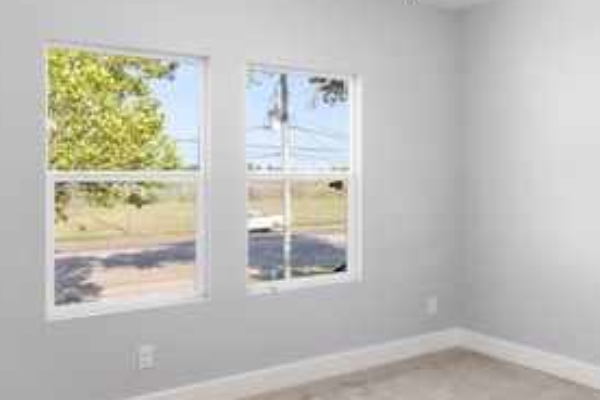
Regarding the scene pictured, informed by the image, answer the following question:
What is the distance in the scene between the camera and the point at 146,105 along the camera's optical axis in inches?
164

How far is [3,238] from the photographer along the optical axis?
12.1ft

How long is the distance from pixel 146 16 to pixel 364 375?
2.64 meters

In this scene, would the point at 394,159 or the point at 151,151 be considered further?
the point at 394,159

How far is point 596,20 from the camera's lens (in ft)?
13.3

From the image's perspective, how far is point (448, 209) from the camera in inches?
204

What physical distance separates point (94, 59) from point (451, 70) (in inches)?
100

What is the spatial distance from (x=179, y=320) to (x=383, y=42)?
232cm

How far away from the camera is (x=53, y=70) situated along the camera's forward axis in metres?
3.89

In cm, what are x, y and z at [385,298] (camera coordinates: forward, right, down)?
(494, 64, 71)

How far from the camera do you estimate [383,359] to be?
4904 mm

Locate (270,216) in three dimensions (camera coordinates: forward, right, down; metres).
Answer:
(4.59, -0.16, 0.10)

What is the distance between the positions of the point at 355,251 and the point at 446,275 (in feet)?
2.75

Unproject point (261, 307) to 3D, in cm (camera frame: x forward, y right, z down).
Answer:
(445, -21, 67)

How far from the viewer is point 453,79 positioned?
5157mm

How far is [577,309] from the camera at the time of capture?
4.27m

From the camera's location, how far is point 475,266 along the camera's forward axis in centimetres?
511

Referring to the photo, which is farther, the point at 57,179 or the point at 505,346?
the point at 505,346

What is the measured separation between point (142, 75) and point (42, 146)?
70 cm

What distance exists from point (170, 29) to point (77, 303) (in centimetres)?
160

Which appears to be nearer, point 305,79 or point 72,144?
point 72,144
